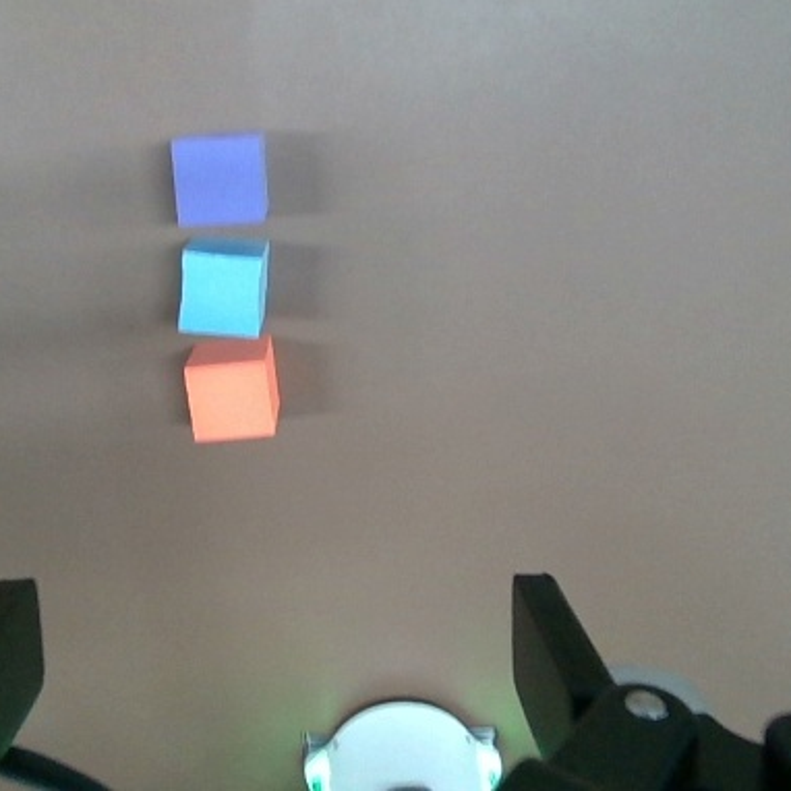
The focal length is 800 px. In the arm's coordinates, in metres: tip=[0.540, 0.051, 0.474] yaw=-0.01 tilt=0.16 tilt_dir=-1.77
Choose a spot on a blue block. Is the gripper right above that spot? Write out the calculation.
Blue block: pixel (222, 189)
Spot straight below the gripper: (327, 209)
Gap right in the image ≈ -0.072 m
Gap up in the image ≈ 0.025 m
Image right, in the arm's axes = (cos(yaw), sin(yaw)) = (cos(-0.01), sin(-0.01)) = (1.000, -0.010)
Image up, in the arm's axes = (-sin(yaw), cos(yaw)) = (0.010, 1.000)
Move = gap right × image right + gap up × image up = -0.072 × (1.000, -0.010) + 0.025 × (0.010, 1.000) = (-0.072, 0.026) m
Target = tip + move = (0.540, 0.051) + (-0.072, 0.026) = (0.468, 0.077) m
Distance to move = √((-0.072)² + 0.026²) = 0.077 m
Lined up (within 0.02 m)? 0.077 ≥ 0.02, so no
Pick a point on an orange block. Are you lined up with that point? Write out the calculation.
Orange block: pixel (230, 377)
Spot straight below the gripper: (327, 209)
Gap right in the image ≈ -0.072 m
Gap up in the image ≈ -0.116 m
Image right, in the arm's axes = (cos(yaw), sin(yaw)) = (cos(-0.01), sin(-0.01)) = (1.000, -0.010)
Image up, in the arm's axes = (-sin(yaw), cos(yaw)) = (0.010, 1.000)
Move = gap right × image right + gap up × image up = -0.072 × (1.000, -0.010) + (-0.116) × (0.010, 1.000) = (-0.073, -0.115) m
Target = tip + move = (0.540, 0.051) + (-0.073, -0.115) = (0.467, -0.064) m
Distance to move = √((-0.073)² + (-0.115)²) = 0.136 m
Lined up (within 0.02 m)? 0.136 ≥ 0.02, so no
